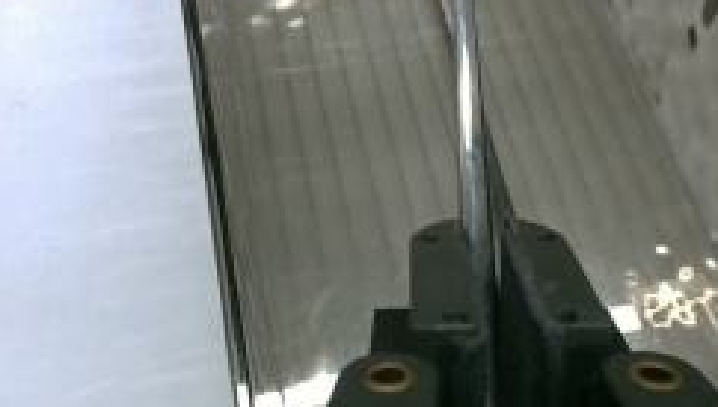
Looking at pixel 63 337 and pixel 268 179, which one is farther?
pixel 268 179

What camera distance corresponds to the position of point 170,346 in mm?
195

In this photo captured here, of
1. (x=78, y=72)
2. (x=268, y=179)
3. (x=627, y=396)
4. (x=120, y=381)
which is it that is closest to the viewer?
(x=627, y=396)

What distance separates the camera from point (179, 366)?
0.629 feet

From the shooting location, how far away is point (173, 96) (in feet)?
0.783

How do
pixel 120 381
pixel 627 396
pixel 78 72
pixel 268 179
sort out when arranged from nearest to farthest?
pixel 627 396 < pixel 120 381 < pixel 268 179 < pixel 78 72

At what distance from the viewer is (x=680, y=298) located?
196 mm

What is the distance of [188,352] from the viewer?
194mm

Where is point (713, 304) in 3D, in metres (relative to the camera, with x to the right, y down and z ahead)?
(0.114, 0.032, 0.195)

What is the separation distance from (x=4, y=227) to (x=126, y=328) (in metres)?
0.054

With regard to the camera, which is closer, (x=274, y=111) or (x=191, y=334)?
(x=191, y=334)

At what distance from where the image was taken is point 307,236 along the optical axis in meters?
0.208

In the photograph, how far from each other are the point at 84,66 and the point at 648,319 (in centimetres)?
21.3

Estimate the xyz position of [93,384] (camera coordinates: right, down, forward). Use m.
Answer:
(-0.075, 0.052, 0.189)

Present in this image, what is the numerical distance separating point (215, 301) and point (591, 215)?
0.125 meters

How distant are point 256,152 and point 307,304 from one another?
0.057 meters

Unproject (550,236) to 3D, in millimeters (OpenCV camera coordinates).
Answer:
(29, 5, 94)

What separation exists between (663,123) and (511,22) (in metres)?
0.070

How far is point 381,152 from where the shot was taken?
8.75 inches

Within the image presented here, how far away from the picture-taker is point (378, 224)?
21.0cm

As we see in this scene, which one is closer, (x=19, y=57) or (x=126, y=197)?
(x=126, y=197)

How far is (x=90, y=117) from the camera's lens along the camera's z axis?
9.19 inches

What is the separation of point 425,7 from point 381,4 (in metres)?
0.017
